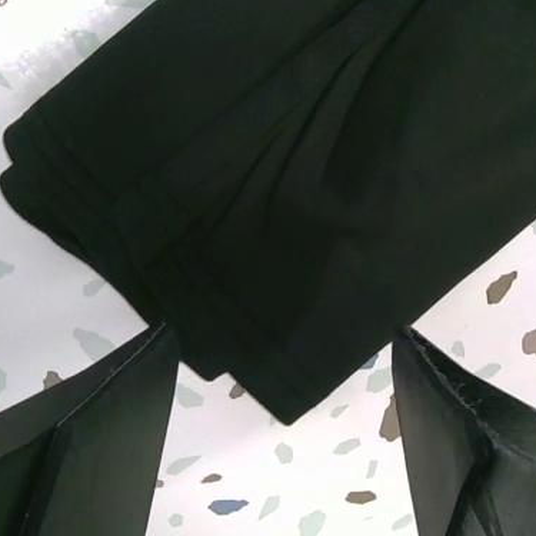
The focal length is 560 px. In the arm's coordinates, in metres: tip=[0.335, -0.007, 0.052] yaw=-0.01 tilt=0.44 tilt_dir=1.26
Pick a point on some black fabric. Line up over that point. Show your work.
Black fabric: pixel (385, 77)
Spot straight below the gripper: (270, 269)
Gap right in the image ≈ 0.035 m
Gap up in the image ≈ 0.060 m
Image right, in the arm's axes = (cos(yaw), sin(yaw)) = (cos(-0.01), sin(-0.01)) = (1.000, -0.010)
Image up, in the arm's axes = (-sin(yaw), cos(yaw)) = (0.010, 1.000)
Move = gap right × image right + gap up × image up = 0.035 × (1.000, -0.010) + 0.060 × (0.010, 1.000) = (0.036, 0.060) m
Target = tip + move = (0.335, -0.007) + (0.036, 0.060) = (0.371, 0.053) m
Distance to move = √(0.036² + 0.060²) = 0.070 m
Already lined up (within 0.02 m)? 0.070 ≥ 0.02, so no
